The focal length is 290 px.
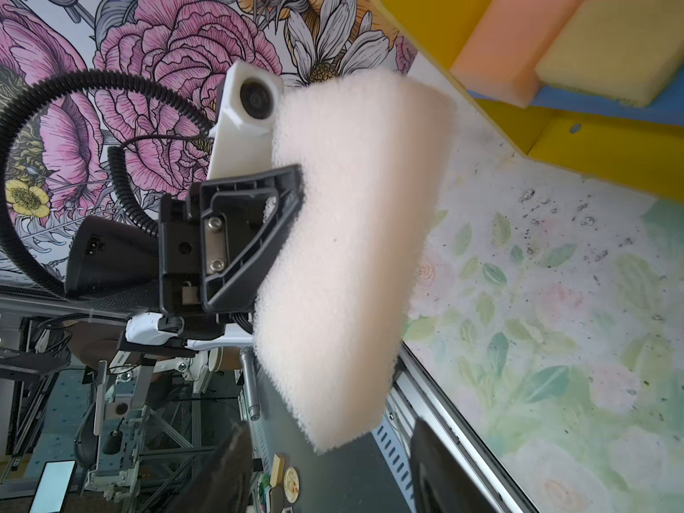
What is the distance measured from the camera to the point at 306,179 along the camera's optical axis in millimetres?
104

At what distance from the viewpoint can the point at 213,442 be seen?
9.851 ft

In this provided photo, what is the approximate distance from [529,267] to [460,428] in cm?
19.6

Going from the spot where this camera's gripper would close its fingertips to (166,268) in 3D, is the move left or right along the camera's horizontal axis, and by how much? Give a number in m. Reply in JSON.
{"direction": "left", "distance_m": 0.090}

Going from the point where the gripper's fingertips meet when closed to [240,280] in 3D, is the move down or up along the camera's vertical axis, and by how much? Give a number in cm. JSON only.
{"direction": "up", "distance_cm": 4.5}

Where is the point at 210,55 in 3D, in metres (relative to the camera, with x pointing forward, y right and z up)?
(0.507, -0.229, 0.326)

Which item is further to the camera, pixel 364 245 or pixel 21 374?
pixel 21 374

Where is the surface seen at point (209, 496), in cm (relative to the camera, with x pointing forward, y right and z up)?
(5.8, -2.9, -4.8)

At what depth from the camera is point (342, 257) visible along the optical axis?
9.0 centimetres

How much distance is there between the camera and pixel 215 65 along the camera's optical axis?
1.694ft

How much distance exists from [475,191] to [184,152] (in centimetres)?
51.9

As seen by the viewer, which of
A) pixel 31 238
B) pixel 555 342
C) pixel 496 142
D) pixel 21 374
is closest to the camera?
pixel 555 342

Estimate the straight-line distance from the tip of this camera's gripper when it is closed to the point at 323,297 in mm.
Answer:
42

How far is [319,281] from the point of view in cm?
9.7

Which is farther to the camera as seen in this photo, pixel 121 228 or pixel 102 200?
pixel 102 200

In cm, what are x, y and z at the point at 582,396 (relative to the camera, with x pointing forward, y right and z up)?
(27.0, 22.3, -12.2)

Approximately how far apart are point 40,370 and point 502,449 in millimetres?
724

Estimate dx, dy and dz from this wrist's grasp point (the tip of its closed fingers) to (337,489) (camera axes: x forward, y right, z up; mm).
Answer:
(383, -3, -319)

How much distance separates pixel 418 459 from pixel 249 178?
0.378 feet

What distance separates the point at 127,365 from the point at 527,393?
0.790m

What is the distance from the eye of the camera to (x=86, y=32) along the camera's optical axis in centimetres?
43.3

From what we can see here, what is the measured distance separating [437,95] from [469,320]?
1.115ft

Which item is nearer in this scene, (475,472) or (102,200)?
(475,472)

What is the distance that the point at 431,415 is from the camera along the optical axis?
0.380 metres

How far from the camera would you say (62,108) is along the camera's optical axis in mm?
454

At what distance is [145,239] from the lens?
8.13 inches

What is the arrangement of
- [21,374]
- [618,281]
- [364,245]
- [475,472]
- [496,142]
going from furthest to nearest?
[21,374]
[496,142]
[475,472]
[618,281]
[364,245]
